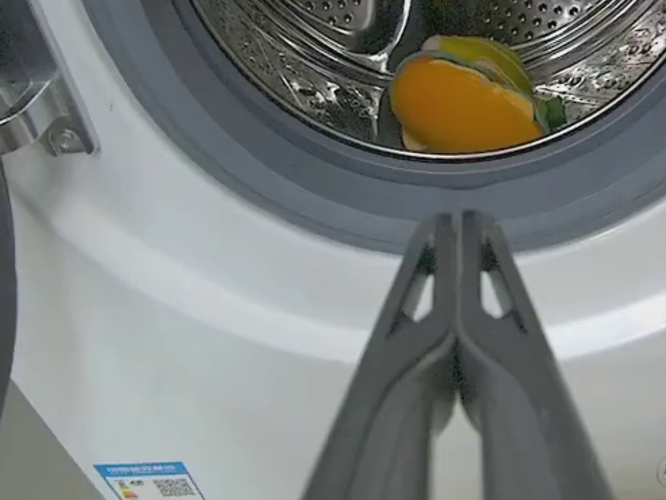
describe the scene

A gray two-fingered gripper points at the front of a white front-loading washing machine. Inside the metal drum there's a soft-looking orange item with yellow-green and some darker green next to it. Part of the door and its metal hinge show at the left, and a sticker is on the lower front.

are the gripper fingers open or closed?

closed, tips together

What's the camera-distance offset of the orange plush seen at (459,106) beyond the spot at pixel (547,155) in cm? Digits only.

12.7

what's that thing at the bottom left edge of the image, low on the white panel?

It's a blue and white label sticker with a QR code on it.

